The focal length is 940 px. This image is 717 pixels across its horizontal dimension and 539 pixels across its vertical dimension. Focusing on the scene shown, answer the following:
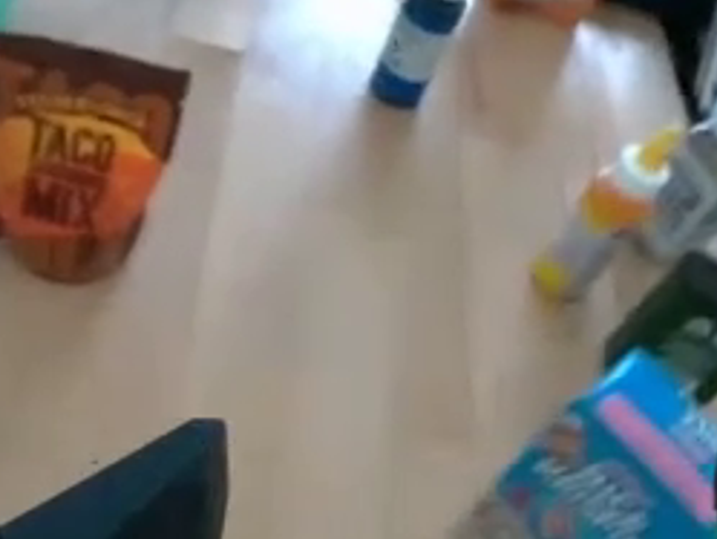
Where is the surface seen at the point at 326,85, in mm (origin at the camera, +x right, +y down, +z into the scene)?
(-19, -113, 577)

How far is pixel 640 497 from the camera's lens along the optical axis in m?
0.320

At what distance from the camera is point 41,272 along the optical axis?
0.423 meters

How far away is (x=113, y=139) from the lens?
1.236ft

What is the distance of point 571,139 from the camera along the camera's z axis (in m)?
0.622

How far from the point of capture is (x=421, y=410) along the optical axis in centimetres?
44.8

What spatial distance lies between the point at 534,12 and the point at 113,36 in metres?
0.320

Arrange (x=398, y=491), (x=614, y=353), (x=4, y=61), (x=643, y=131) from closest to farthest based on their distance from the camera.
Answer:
1. (x=4, y=61)
2. (x=398, y=491)
3. (x=614, y=353)
4. (x=643, y=131)

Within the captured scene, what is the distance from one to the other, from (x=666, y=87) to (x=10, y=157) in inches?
19.70

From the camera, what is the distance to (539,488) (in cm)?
35.7

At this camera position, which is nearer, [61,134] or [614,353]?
[61,134]

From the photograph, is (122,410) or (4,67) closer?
(4,67)

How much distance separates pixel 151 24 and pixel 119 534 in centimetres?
52.1

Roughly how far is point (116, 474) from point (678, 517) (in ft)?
0.876

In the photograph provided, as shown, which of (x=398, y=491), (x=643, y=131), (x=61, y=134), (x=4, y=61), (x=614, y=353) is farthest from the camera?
(x=643, y=131)

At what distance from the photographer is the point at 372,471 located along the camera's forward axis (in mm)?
418

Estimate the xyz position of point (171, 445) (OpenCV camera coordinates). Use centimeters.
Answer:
(-1.9, 1.8, 9.7)

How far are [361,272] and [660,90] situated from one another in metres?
0.335

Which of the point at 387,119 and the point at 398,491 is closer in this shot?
the point at 398,491

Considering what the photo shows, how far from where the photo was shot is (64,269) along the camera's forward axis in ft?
1.381

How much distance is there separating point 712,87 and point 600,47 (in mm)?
90

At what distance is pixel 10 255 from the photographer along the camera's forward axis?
0.430 m

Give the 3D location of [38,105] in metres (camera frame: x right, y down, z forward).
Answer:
(-0.123, -0.063, 0.364)
